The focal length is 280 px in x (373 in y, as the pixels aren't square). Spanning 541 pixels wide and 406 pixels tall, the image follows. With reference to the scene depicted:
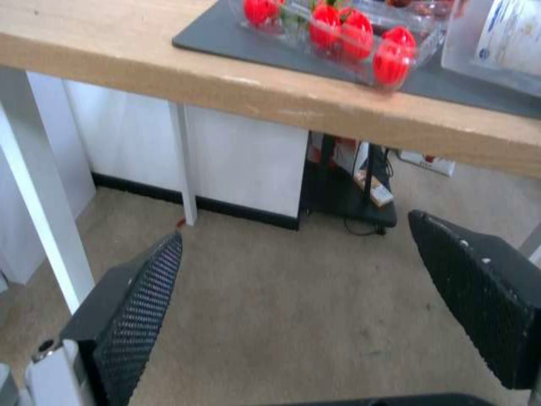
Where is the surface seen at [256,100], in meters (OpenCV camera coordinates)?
(-0.011, -0.060, 0.203)

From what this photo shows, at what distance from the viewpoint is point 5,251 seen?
2.629 feet

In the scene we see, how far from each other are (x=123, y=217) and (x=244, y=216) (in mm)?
480

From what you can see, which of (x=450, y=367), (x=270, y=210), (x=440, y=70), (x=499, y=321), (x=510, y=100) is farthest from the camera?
(x=270, y=210)

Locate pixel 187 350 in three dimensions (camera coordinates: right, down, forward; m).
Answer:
(-0.242, 0.308, 0.792)

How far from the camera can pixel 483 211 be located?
4.369 feet

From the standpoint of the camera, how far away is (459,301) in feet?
0.29

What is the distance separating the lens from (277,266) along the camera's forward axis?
100.4cm

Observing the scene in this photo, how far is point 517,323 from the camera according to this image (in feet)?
0.22

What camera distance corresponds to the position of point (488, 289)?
0.07 metres

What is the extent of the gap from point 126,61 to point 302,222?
98.6 cm

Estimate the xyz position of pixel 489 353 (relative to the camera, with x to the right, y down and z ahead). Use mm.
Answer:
(62, 31, 78)

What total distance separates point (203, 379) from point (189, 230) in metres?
0.45

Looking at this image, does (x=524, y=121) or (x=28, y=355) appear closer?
(x=524, y=121)

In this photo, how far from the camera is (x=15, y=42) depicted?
0.21 m

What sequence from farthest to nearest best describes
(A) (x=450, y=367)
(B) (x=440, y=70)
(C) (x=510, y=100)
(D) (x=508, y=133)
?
(A) (x=450, y=367)
(B) (x=440, y=70)
(C) (x=510, y=100)
(D) (x=508, y=133)

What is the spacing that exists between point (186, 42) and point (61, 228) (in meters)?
0.40

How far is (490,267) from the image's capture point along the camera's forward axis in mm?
75

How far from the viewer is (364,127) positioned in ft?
0.65

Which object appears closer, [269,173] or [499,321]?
[499,321]

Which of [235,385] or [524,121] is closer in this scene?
[524,121]

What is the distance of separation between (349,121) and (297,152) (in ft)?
2.51

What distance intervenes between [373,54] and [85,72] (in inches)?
8.79
